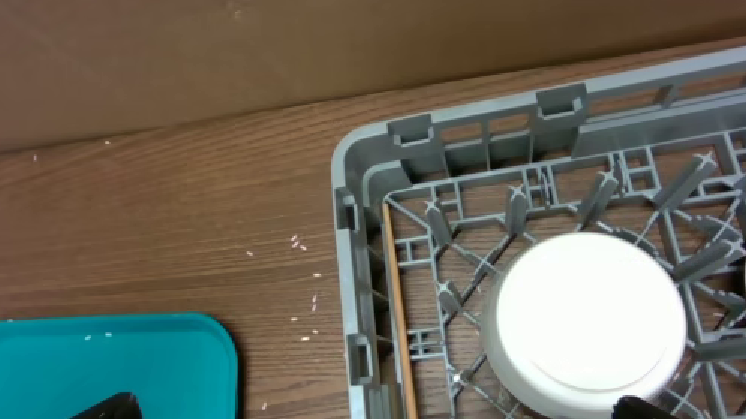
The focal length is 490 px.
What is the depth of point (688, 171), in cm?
28.8
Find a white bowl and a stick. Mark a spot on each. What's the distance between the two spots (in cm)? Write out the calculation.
White bowl: at (583, 313), depth ≈ 26.3 cm
Stick: at (387, 216), depth ≈ 39.0 cm
Offset in the image plane ≈ 12.0 cm
Depth offset = 39.0 - 26.3 = 12.7 cm
Total distance = √(offset in the image plane² + depth offset²) = √(12.0² + 12.7²) = 17.5 cm
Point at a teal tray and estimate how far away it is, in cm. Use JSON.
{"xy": [38, 367], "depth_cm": 45.5}
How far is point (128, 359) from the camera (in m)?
0.433
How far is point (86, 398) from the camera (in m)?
0.433
